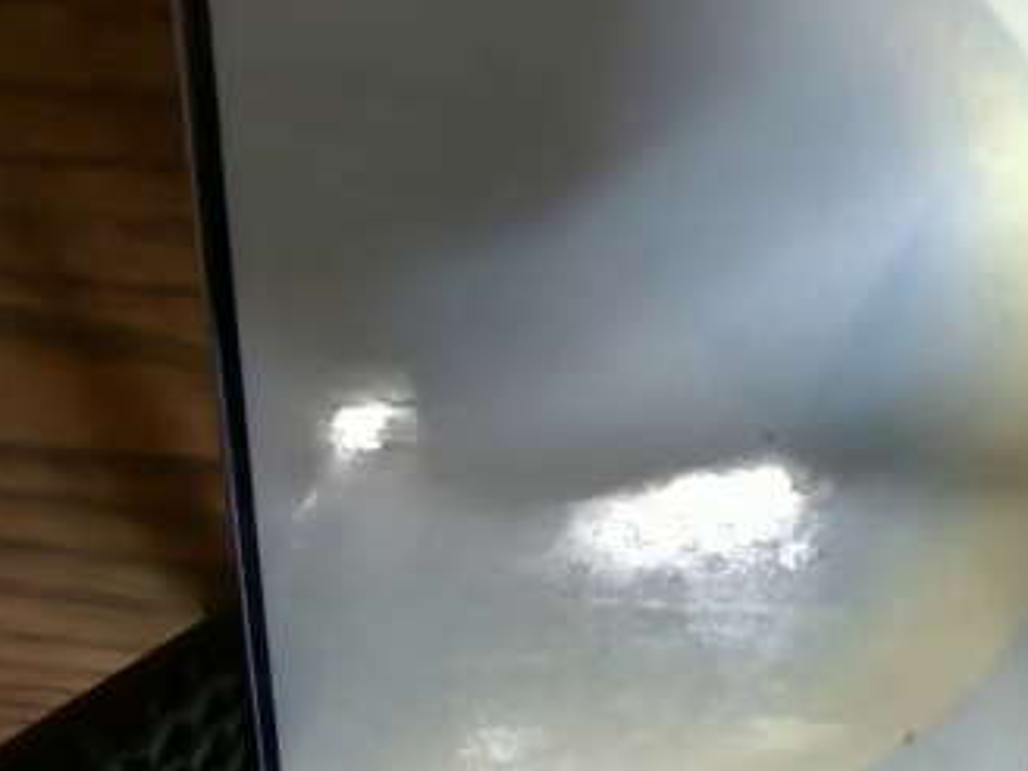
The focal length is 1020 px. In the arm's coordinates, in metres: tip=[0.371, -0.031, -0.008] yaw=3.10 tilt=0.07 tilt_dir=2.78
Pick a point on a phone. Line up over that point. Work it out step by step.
Phone: at (778, 79)
Going straight down, the gripper lands at: (635, 671)
Error right in the image: about 0.009 m
Error up in the image: about 0.056 m
Image right, in the arm's axes = (cos(yaw), sin(yaw)) = (cos(3.10), sin(3.10)) = (-0.999, 0.042)
Image up, in the arm's axes = (-sin(yaw), cos(yaw)) = (-0.042, -0.999)
Move = error right * image right + error up * image up = 0.009 * (-0.999, 0.042) + 0.056 * (-0.042, -0.999) = (-0.011, -0.056) m
Goal = tip + move = (0.371, -0.031) + (-0.011, -0.056) = (0.360, -0.087) m
Length of the move = sqrt((-0.011)^2 + (-0.056)^2) = 0.057 m
Lined up to begin with (within 0.02 m)? 0.057 >= 0.02, so no
